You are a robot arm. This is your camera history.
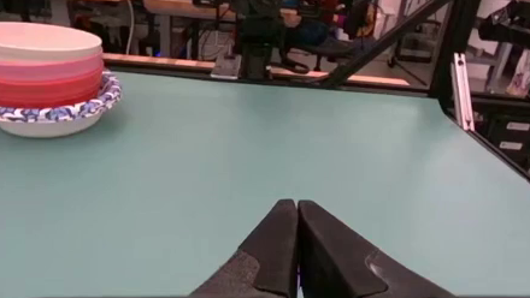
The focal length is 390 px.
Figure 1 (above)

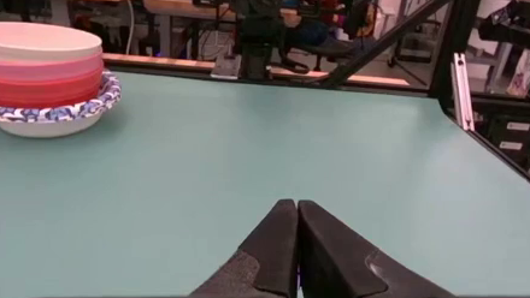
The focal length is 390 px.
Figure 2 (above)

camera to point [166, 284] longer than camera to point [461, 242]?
no

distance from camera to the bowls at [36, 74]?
447mm

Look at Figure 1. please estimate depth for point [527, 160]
834mm

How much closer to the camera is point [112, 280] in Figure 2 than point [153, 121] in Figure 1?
277mm

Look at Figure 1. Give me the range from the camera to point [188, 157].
483mm

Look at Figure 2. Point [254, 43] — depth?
724mm

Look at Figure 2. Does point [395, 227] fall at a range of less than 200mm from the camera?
no

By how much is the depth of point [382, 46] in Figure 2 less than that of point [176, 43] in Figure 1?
1724mm

